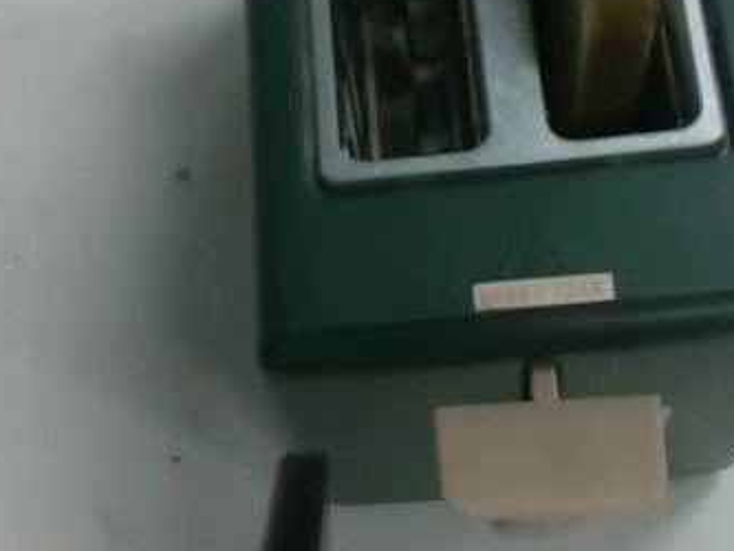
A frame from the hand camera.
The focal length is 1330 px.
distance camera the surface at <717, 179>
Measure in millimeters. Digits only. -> 300
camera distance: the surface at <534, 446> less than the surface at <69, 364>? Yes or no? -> yes
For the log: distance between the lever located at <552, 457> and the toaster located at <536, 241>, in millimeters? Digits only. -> 53
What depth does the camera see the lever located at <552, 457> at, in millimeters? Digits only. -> 311
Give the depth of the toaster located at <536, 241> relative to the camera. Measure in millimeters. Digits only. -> 297
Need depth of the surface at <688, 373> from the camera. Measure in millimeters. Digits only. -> 317
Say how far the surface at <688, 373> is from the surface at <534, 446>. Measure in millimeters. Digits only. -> 41
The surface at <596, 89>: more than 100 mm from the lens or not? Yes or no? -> yes
